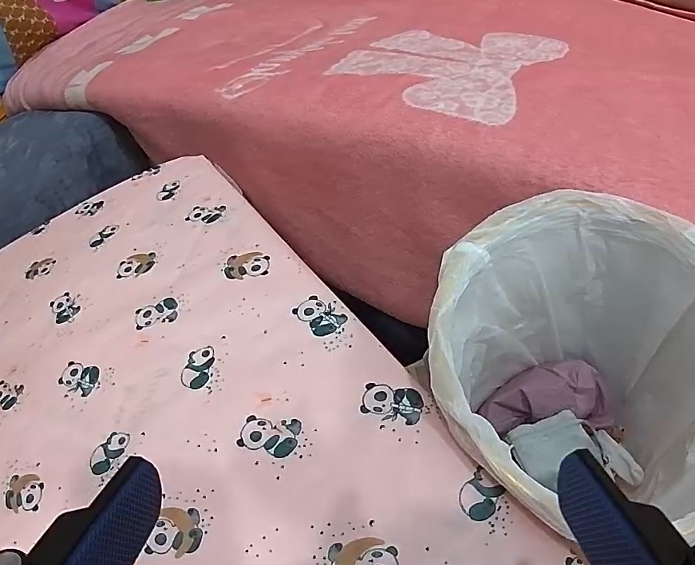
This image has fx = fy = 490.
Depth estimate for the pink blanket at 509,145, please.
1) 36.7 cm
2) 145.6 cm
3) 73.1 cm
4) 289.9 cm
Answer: 1
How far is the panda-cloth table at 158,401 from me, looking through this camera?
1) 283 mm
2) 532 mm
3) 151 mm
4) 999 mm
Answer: 1
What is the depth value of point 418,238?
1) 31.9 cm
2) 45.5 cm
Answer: 2
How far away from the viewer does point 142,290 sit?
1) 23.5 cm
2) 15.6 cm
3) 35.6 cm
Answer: 3
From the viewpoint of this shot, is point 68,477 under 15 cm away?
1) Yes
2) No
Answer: 2
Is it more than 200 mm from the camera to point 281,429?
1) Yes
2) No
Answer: 1
